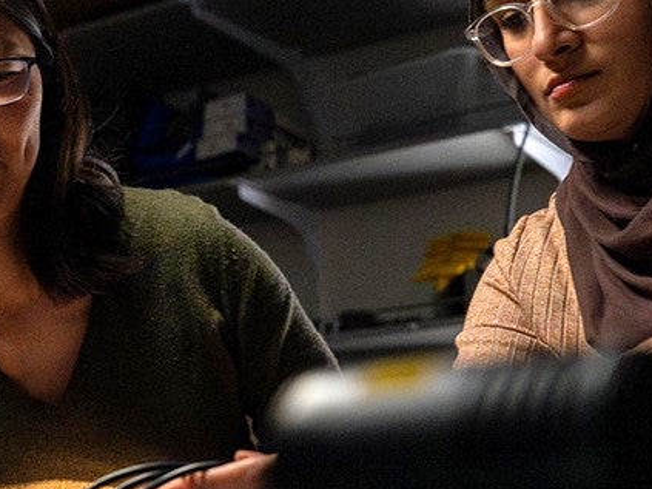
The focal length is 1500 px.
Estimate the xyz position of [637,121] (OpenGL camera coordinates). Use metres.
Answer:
(0.22, 0.09, -1.12)

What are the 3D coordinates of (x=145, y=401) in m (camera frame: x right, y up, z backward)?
(-0.16, -0.14, -1.34)

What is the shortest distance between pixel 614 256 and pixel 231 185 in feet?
6.46

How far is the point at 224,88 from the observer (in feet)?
11.5

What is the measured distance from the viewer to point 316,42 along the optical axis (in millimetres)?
3268

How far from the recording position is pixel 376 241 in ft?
10.4

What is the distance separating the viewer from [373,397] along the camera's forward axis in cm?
45

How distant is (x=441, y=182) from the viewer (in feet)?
9.99

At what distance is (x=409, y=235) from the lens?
10.2 feet

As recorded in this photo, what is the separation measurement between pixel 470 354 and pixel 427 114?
1.68m

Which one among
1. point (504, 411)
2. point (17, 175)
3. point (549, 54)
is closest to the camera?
point (504, 411)

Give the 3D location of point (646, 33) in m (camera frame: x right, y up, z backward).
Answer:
(0.22, 0.15, -1.10)

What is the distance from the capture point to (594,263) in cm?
114

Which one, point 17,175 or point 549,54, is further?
point 17,175

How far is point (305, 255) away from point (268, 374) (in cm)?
192

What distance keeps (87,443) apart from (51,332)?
120 millimetres

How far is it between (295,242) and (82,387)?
1.99m

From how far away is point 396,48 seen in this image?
3233mm

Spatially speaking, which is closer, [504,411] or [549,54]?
[504,411]

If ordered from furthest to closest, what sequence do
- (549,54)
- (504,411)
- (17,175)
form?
(17,175)
(549,54)
(504,411)

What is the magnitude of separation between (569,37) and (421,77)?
5.67 feet

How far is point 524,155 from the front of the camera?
2782 millimetres
